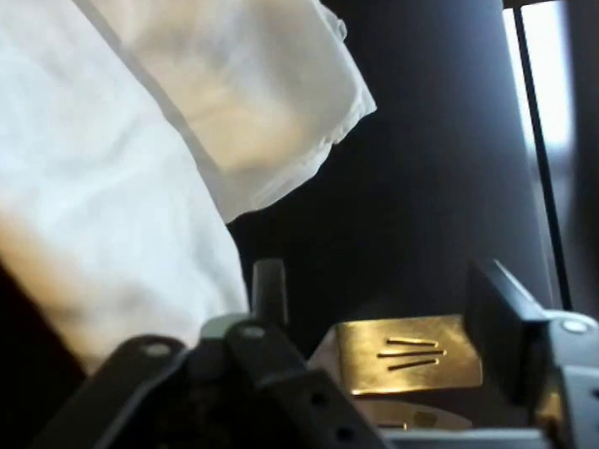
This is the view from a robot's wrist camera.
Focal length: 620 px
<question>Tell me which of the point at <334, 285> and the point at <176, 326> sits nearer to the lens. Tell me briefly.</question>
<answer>It's the point at <176, 326>.</answer>
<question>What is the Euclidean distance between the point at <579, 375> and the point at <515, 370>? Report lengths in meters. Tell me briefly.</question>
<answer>About 0.037 m, straight-line.</answer>
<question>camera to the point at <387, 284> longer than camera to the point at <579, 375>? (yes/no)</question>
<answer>yes</answer>
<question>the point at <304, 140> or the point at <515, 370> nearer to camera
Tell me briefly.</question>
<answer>The point at <515, 370> is nearer the lens.</answer>
